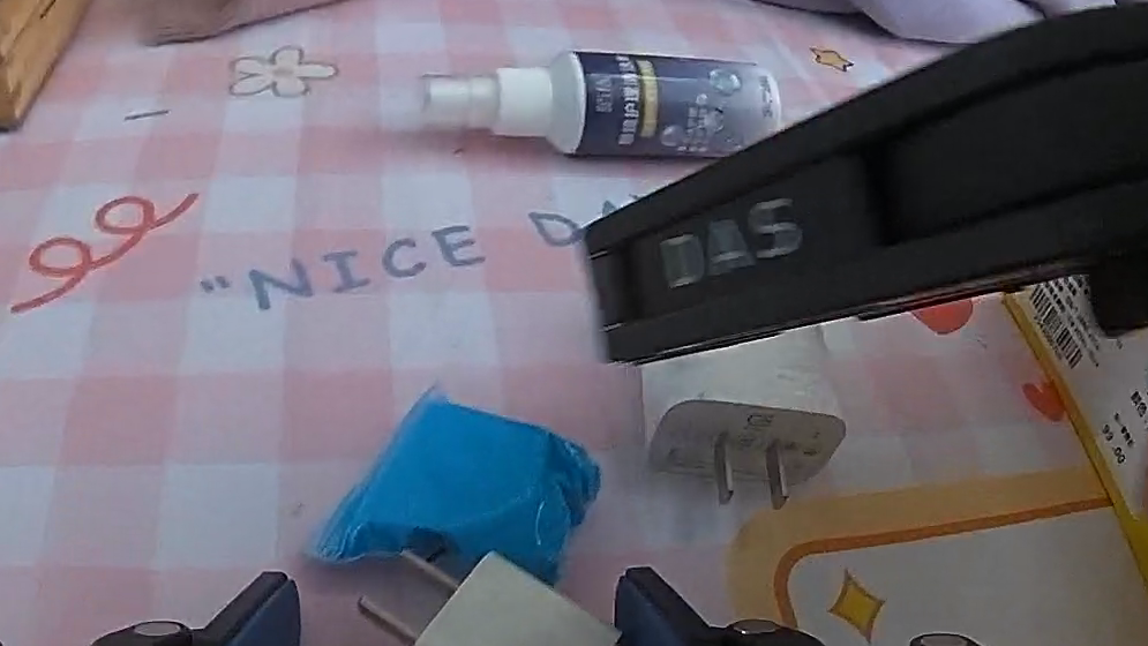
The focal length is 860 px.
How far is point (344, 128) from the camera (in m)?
0.27
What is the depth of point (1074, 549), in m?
0.19
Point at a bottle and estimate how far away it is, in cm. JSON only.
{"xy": [586, 103], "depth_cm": 25.0}
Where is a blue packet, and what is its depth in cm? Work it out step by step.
Pixel: (464, 482)
Edge pixels: (369, 472), (566, 542)
Size in the image = sqrt((566 - 369)^2 + (542 - 472)^2) = 209 px
Physical size: about 4.1 cm
Depth = focal length * physical size / size in the image = 860 * 4.1 / 209 = 16.9 cm
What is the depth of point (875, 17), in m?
0.36
